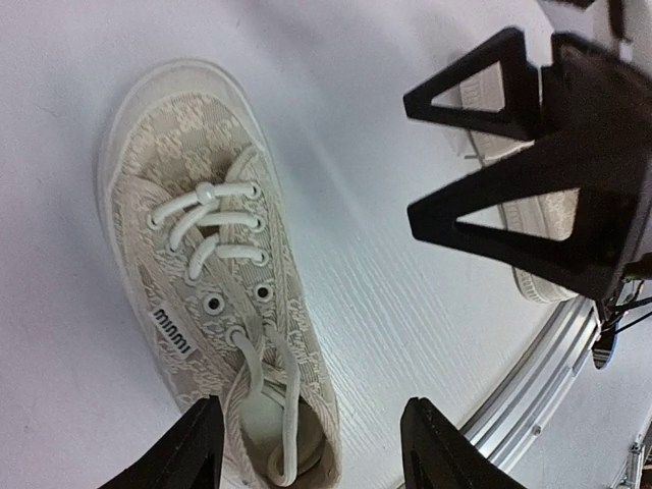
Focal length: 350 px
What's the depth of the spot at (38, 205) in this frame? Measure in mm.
Its depth is about 162 mm.

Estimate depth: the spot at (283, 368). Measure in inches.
The depth is 5.3 in.

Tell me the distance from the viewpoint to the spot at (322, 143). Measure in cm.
Looks like 23.0 cm.

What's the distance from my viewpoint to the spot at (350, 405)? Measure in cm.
About 22.3 cm.

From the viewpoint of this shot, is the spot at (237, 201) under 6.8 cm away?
No.

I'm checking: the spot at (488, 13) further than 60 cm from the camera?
No.

